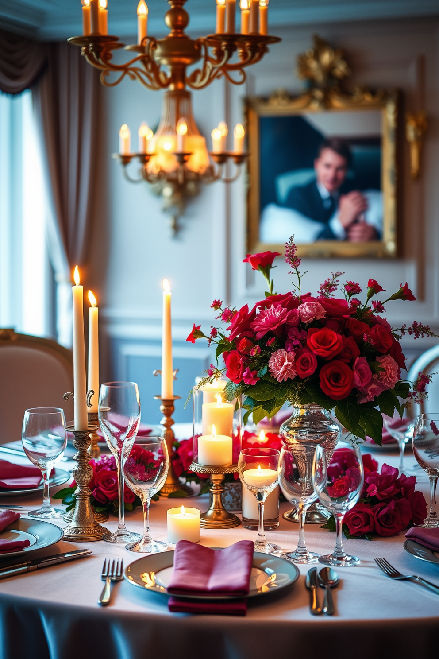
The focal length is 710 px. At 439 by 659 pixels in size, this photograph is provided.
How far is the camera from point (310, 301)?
50.3 inches

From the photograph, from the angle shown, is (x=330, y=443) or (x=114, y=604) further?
(x=330, y=443)

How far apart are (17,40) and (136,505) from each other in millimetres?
3237

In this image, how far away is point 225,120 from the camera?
3.92 meters

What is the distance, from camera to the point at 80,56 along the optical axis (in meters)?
4.05

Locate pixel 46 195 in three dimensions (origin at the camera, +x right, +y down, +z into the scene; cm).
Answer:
(-98, -76, 401)

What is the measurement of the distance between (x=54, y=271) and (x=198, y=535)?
3.27 metres

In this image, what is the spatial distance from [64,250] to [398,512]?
10.4 ft

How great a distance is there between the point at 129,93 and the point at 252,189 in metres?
0.96

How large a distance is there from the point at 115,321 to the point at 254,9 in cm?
261

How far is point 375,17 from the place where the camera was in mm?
3607

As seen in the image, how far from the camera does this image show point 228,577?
3.30 feet

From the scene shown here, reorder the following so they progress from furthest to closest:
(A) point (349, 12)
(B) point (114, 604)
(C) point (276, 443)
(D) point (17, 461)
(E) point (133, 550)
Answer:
(A) point (349, 12), (D) point (17, 461), (C) point (276, 443), (E) point (133, 550), (B) point (114, 604)

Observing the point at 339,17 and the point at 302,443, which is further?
the point at 339,17

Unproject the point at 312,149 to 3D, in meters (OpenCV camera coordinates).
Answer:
(0.49, -0.95, 3.75)

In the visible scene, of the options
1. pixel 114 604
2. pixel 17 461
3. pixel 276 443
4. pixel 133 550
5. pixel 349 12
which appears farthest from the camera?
pixel 349 12

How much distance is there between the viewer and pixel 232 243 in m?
3.98

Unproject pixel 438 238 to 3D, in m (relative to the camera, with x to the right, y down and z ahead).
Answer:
(1.14, -0.47, 3.66)

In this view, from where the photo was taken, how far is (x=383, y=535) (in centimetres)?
126

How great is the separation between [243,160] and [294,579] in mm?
2033

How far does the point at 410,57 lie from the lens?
11.9 ft

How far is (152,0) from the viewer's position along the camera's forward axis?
3.68 m
